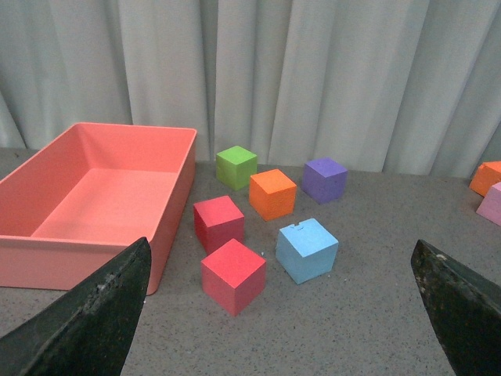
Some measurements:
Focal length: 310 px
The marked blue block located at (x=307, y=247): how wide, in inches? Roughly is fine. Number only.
4

